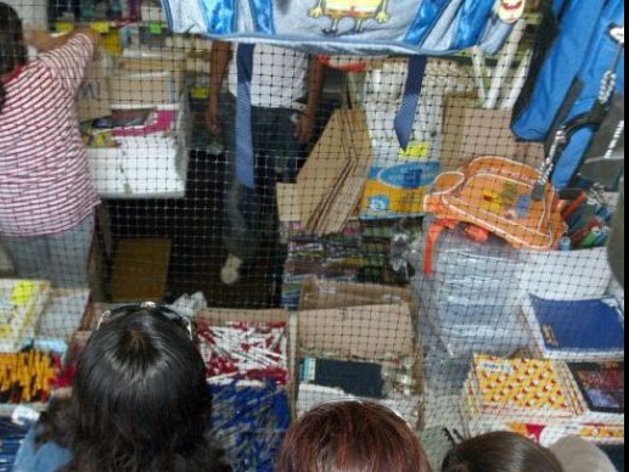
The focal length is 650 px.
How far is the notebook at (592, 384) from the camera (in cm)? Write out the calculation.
Edge pixels: (569, 369), (623, 369)
True size ≈ 20.6 cm
Apparent size = 623 − 569 = 54 px
Distance = focal length × true size ÷ apparent size = 650 × 20.6 ÷ 54 = 248.0 cm
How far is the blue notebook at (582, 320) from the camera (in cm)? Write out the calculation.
Edge pixels: (535, 320), (623, 325)
True size ≈ 35.8 cm
Apparent size = √((623 − 535)² + (325 − 320)²) = 88 px
Distance = focal length × true size ÷ apparent size = 650 × 35.8 ÷ 88 = 264.4 cm
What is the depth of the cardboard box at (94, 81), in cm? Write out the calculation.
Edge pixels: (97, 51), (95, 119)
True size ≈ 35.5 cm
Apparent size = √((97 − 95)² + (119 − 51)²) = 68 px
Distance = focal length × true size ÷ apparent size = 650 × 35.5 ÷ 68 = 339.3 cm
